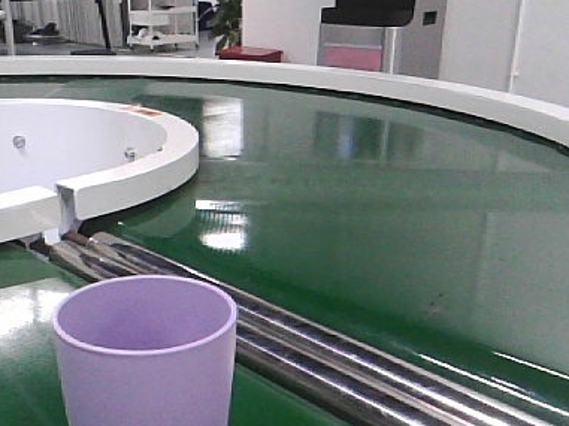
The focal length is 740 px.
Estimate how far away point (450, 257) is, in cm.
63.6
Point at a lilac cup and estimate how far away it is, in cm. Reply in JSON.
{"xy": [142, 377], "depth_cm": 27.6}
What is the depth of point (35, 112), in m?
1.110
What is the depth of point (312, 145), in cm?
102.3
